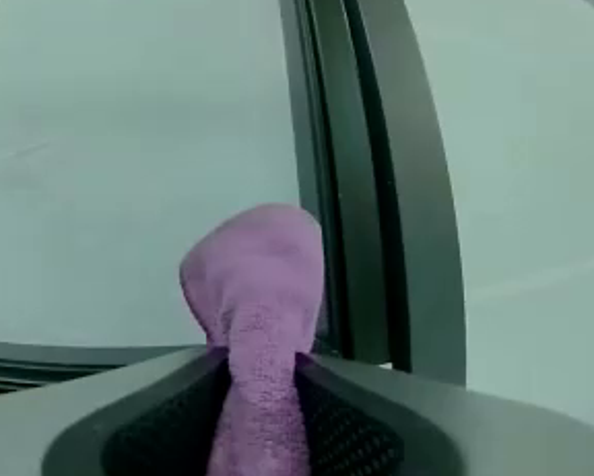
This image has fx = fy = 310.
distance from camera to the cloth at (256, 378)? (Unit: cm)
9.9
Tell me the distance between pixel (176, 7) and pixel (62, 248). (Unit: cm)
31.0
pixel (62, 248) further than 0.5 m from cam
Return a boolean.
False
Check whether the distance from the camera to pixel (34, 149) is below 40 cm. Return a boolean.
True
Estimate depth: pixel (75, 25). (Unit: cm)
26.9
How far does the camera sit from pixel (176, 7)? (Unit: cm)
30.1
